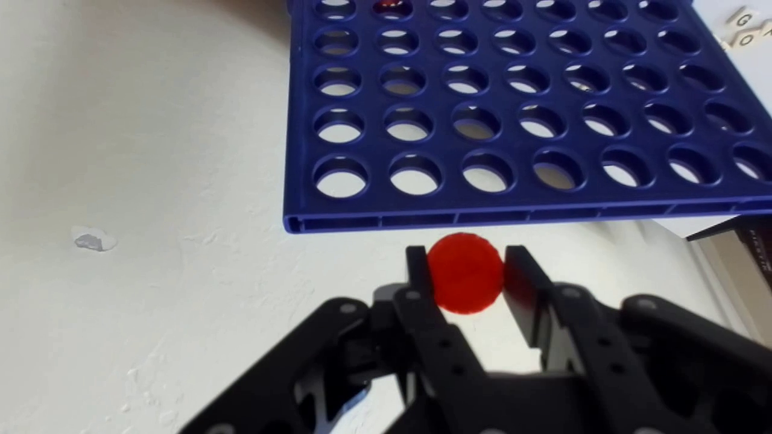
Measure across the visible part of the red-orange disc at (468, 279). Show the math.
True span ≈ 3.0 cm
Opposite edges: (460, 233), (474, 313)
Span in the image = √((474 - 460)² + (313 - 233)²) = 81 px
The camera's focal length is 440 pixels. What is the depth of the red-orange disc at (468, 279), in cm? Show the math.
Distance from the camera = focal length · true span / span in the image = 440 · 3.0 / 81 = 16.3 cm
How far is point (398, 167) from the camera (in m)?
0.21
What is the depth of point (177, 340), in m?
0.24
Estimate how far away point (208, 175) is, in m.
0.30
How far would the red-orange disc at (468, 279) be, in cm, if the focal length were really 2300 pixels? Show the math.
Distance from the camera = focal length · true span / span in the image = 2300 · 3.0 / 81 = 85.2 cm
